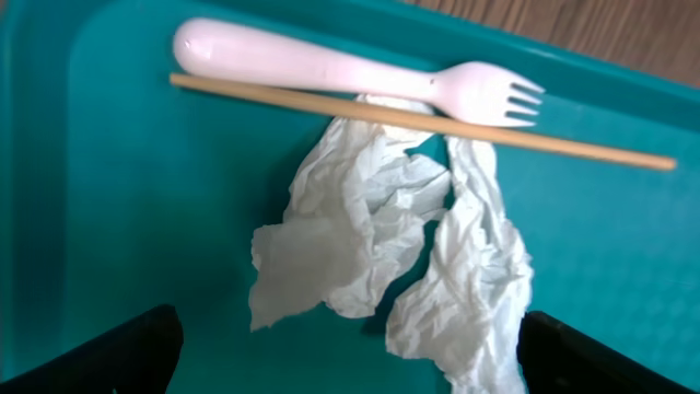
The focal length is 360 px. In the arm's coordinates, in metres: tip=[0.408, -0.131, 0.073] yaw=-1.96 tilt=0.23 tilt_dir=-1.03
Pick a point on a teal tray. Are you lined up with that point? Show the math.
Teal tray: at (147, 174)
Where the gripper would land: (335, 261)
Offset right in the image ≈ -0.076 m
Offset up in the image ≈ 0.026 m
Image right, in the arm's axes = (cos(yaw), sin(yaw)) = (cos(-1.96), sin(-1.96)) = (-0.379, -0.925)
Image up, in the arm's axes = (-sin(yaw), cos(yaw)) = (0.925, -0.379)
Move = offset right × image right + offset up × image up = -0.076 × (-0.379, -0.925) + 0.026 × (0.925, -0.379) = (0.053, 0.060) m
Target = tip + move = (0.408, -0.131) + (0.053, 0.060) = (0.461, -0.071) m
Length of the move = √(0.053² + 0.060²) = 0.080 m
Lined up (within 0.02 m)? 0.080 ≥ 0.02, so no
